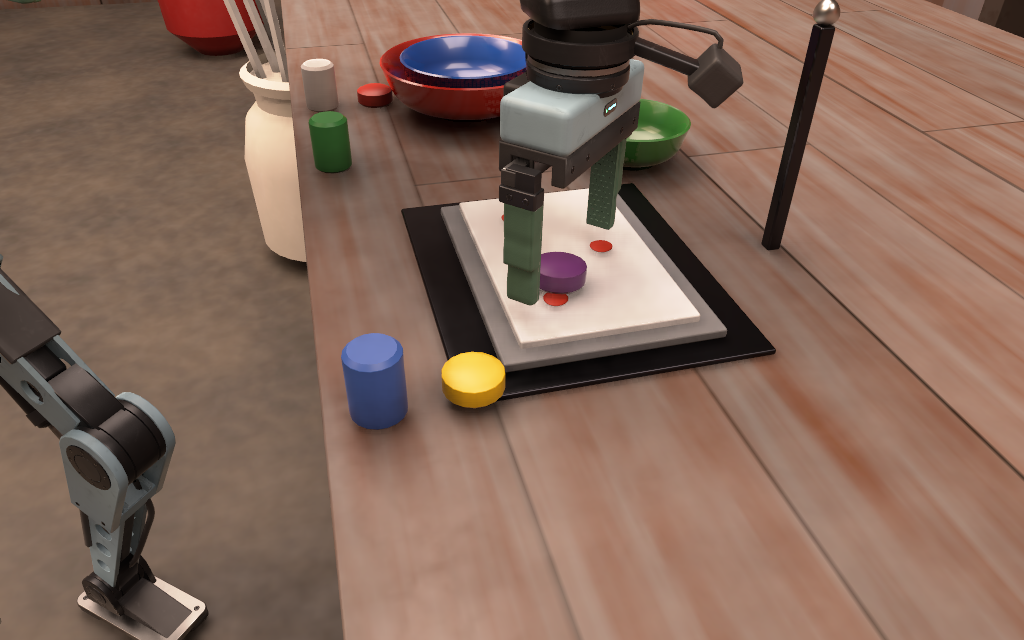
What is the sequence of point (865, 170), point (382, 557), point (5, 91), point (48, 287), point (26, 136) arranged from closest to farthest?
point (382, 557)
point (865, 170)
point (48, 287)
point (26, 136)
point (5, 91)

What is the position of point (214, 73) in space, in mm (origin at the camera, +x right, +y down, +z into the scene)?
(-1245, -1032, 3241)

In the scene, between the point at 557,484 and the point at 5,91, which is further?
the point at 5,91

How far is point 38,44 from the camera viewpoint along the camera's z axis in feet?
11.542

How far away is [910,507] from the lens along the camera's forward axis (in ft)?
1.394

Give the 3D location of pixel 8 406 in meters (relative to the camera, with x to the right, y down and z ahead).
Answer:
(-1.044, 0.179, 1.605)

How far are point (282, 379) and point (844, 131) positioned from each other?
1250mm

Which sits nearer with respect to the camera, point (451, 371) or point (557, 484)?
point (557, 484)

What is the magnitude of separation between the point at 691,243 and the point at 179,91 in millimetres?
2952

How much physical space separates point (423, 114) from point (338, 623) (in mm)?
809

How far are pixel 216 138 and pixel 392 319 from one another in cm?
243.4

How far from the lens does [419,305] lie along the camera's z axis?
0.572 meters

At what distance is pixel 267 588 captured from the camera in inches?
49.91

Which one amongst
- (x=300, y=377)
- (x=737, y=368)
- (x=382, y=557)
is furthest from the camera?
(x=300, y=377)

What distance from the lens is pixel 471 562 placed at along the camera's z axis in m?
0.392

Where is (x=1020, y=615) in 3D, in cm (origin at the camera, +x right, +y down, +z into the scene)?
(24.5, 14.2, 37.2)

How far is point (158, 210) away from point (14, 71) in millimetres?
1567

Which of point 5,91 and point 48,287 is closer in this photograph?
point 48,287

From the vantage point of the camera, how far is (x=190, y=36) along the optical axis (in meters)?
3.271

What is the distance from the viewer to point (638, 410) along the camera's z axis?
0.484m

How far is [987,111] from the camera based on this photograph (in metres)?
0.900

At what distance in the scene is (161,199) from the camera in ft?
7.682

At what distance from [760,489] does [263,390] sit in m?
1.395
